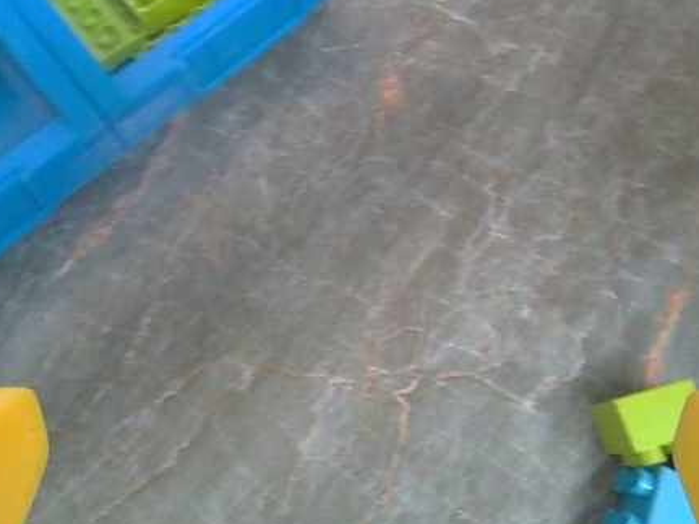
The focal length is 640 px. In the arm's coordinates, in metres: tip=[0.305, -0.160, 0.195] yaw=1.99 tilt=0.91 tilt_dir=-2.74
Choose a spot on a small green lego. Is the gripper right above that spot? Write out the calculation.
Small green lego: pixel (643, 422)
Spot straight below the gripper: (360, 468)
Error right in the picture ~ 0.105 m
Error up in the picture ~ 0.012 m
Picture right, in the arm's axes = (cos(yaw), sin(yaw)) = (cos(1.99), sin(1.99)) = (-0.407, 0.913)
Picture up, in the arm's axes = (-sin(yaw), cos(yaw)) = (-0.913, -0.407)
Move = error right * picture right + error up * picture up = 0.105 * (-0.407, 0.913) + 0.012 * (-0.913, -0.407) = (-0.054, 0.091) m
Goal = tip + move = (0.305, -0.160) + (-0.054, 0.091) = (0.251, -0.069) m
Distance to move = sqrt((-0.054)**2 + 0.091**2) = 0.106 m
Lined up (within 0.02 m)? 0.106 >= 0.02, so no
